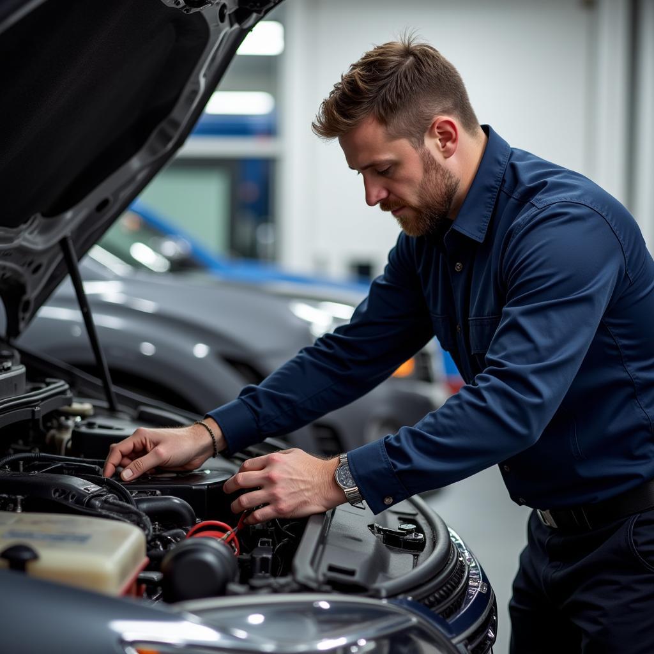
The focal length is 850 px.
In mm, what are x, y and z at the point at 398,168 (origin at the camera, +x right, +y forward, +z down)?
(131, 1562, -292)

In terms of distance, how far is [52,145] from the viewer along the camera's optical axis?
180cm

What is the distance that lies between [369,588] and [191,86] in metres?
1.27

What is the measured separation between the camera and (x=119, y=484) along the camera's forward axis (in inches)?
58.7

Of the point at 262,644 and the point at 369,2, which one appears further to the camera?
the point at 369,2

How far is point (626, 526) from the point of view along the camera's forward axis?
1511 mm

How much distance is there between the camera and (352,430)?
3.37 meters

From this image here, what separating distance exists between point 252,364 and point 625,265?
1984 mm

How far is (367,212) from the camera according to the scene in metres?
9.12

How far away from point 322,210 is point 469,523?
19.3 feet

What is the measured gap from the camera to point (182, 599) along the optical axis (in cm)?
113

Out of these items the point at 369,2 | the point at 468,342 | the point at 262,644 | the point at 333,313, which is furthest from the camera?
the point at 369,2

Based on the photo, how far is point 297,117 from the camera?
30.3 feet

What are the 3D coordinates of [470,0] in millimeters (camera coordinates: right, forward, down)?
(1517, 8992, -3449)

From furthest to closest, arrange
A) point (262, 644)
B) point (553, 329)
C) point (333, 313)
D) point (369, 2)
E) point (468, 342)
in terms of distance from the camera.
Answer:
point (369, 2), point (333, 313), point (468, 342), point (553, 329), point (262, 644)

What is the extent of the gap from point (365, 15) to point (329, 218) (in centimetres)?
217

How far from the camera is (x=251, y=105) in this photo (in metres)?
9.53

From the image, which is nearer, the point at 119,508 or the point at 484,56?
the point at 119,508

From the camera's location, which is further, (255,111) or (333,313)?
(255,111)

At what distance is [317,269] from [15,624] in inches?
331

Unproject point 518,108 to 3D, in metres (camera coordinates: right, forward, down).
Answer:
(2.05, 9.09, -2.34)

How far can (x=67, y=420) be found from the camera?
2.02 meters

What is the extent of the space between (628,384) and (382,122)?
64 cm
